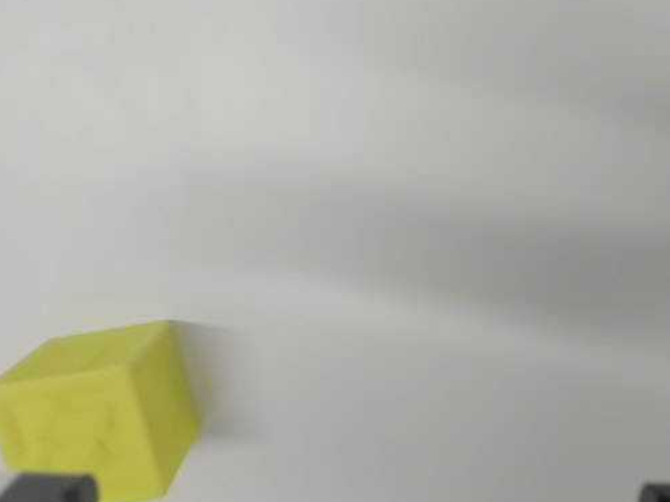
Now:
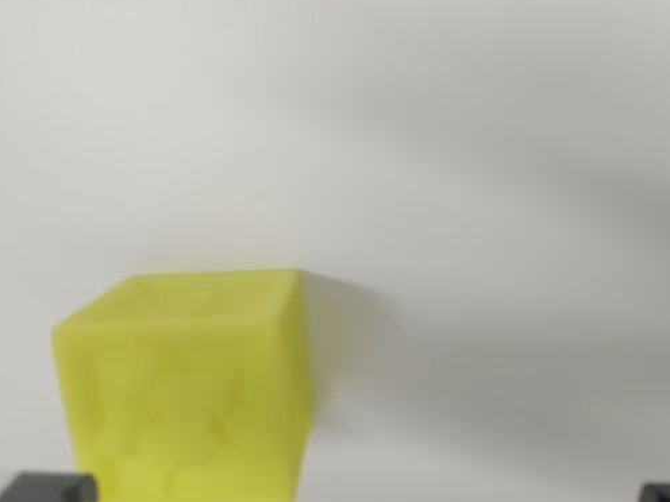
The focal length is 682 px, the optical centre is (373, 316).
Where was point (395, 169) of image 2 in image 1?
[226, 240]
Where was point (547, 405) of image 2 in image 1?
[377, 398]
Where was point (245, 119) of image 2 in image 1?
[110, 219]
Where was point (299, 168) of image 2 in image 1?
[156, 248]
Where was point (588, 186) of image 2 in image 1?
[371, 235]
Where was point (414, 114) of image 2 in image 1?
[232, 199]
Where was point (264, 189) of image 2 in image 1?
[133, 266]
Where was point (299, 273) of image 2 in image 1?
[169, 323]
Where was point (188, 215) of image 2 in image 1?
[82, 292]
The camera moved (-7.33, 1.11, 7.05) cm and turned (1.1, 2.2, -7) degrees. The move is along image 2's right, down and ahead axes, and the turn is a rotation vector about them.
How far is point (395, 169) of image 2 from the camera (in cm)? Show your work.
In image 1: (226, 240)
Lens distortion: small
With the camera's turn undone = (226, 240) rotated by (-1.1, -2.2, 7) degrees = (208, 234)
Disparity in x = 208 - 395 = -187 px
Pixels from centre = 208 - 373 = -165 px
Depth = (focal length · move right - pixels from centre · move ahead) / disparity = (682 · (-7.33) - (-165) · 7.05) / (-187) = (-4999.06 - (-1163.25)) / (-187) = -3835.81 / (-187) = 20.5 cm
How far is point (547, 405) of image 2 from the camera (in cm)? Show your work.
In image 1: (377, 398)
Lens distortion: small
With the camera's turn undone = (377, 398) rotated by (-1.1, -2.2, 7) degrees = (340, 410)
Disparity in x = 340 - 547 = -207 px
Pixels from centre = 340 - 373 = -33 px
Depth = (focal length · move right - pixels from centre · move ahead) / disparity = (682 · (-7.33) - (-33) · 7.05) / (-207) = (-4999.06 - (-232.65)) / (-207) = -4766.41 / (-207) = 23.0 cm
